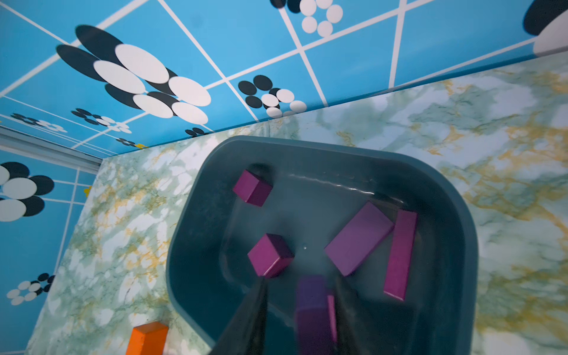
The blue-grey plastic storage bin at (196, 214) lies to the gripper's left.
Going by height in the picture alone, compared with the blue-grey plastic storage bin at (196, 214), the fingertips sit lower.
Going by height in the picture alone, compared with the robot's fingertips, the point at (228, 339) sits lower.
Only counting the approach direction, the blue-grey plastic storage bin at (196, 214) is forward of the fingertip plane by 11.6 cm.
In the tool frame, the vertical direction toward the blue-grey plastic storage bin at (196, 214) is down.
